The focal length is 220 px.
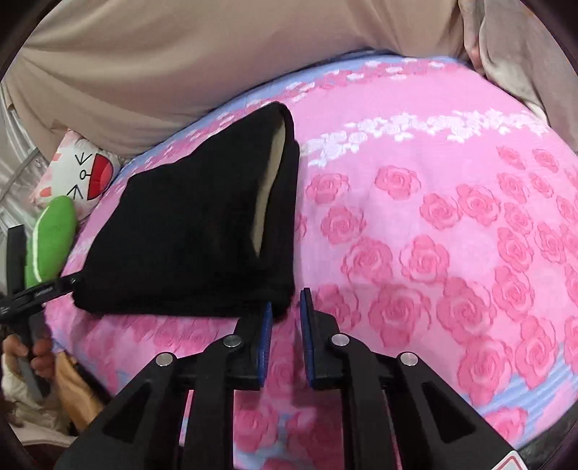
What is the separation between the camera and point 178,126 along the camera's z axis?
0.563m

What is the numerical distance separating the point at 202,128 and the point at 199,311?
0.501 meters

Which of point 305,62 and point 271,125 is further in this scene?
point 305,62

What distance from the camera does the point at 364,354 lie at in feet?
0.224

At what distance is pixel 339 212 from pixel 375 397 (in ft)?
0.415

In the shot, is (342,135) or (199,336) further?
(342,135)

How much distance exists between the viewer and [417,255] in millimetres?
116

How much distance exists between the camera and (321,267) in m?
0.135

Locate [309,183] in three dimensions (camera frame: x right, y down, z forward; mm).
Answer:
(16, -50, 188)

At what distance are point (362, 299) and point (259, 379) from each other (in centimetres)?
7.2

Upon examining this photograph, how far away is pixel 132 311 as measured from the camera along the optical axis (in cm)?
16.5

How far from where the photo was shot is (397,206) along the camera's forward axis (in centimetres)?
14.1

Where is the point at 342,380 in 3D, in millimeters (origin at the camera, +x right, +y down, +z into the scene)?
(18, 47, 64)

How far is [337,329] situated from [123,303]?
187mm

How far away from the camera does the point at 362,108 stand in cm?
24.4

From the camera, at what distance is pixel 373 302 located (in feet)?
0.364

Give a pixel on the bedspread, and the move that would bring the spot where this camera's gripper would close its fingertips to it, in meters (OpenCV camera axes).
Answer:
[433, 235], offset (0.087, -0.040, -0.011)

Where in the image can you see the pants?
[195,231]

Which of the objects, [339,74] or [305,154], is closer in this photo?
[305,154]
